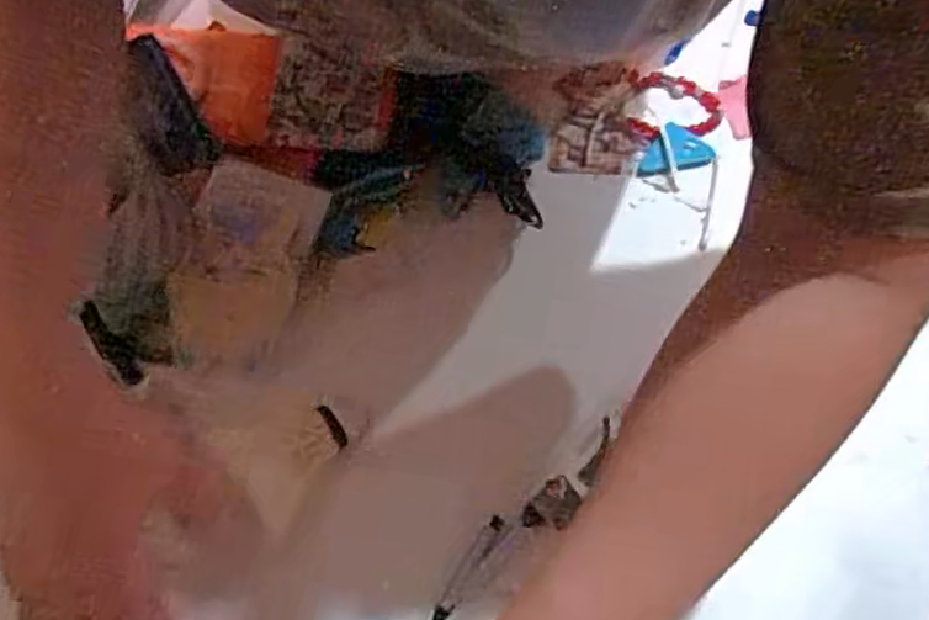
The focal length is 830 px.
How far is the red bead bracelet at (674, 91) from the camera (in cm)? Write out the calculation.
Edges: (635, 119), (723, 119)
Actual span ≈ 6.2 cm
Apparent span = 723 - 635 = 88 px
Depth = focal length · actual span / apparent span = 830 · 6.2 / 88 = 58.5 cm
